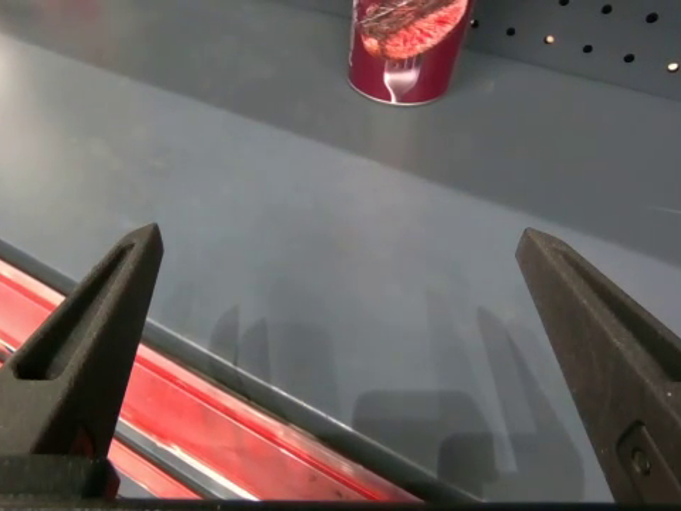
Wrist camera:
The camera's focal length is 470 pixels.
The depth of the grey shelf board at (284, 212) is 10 inches.
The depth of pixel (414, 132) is 12 inches.
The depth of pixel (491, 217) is 10 inches.
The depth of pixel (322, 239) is 10 inches.
